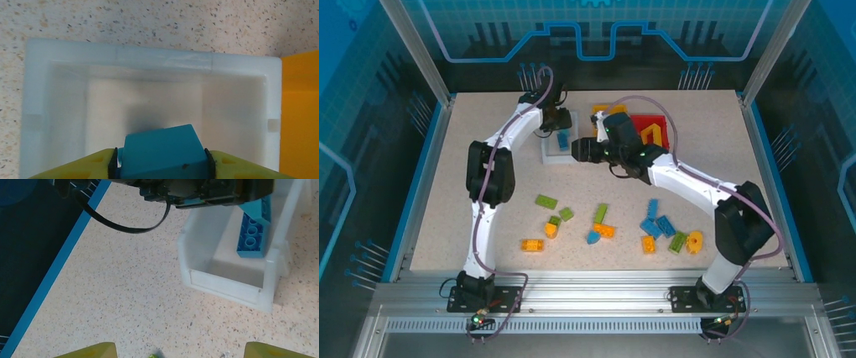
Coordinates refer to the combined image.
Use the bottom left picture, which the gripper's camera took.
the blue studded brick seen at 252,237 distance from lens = 28.5cm
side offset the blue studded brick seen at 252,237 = right: 9.5cm
